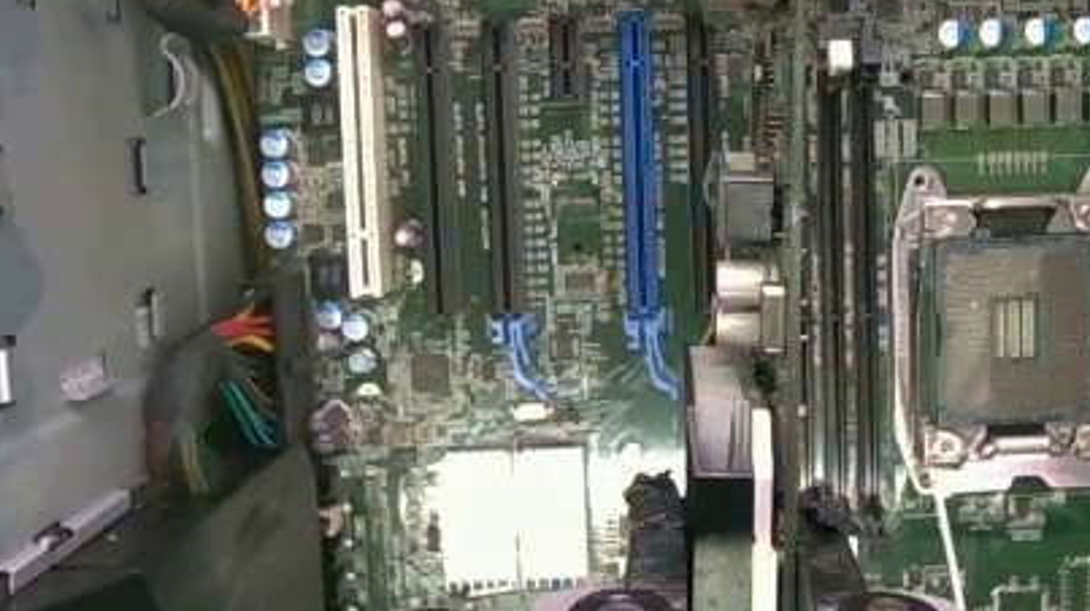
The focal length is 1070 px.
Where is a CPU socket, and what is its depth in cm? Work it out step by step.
Location: (1015, 285)
Opposite edges: (1012, 196), (1012, 482)
Size in the image = 482 - 196 = 286 px
Actual size ~ 8.8 cm
Depth = focal length * actual size / size in the image = 1070 * 8.8 / 286 = 32.9 cm
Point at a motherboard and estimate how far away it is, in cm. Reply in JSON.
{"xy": [509, 101], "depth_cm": 32.4}
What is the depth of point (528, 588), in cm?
33.0
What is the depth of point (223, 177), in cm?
31.4
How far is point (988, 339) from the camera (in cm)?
33.1
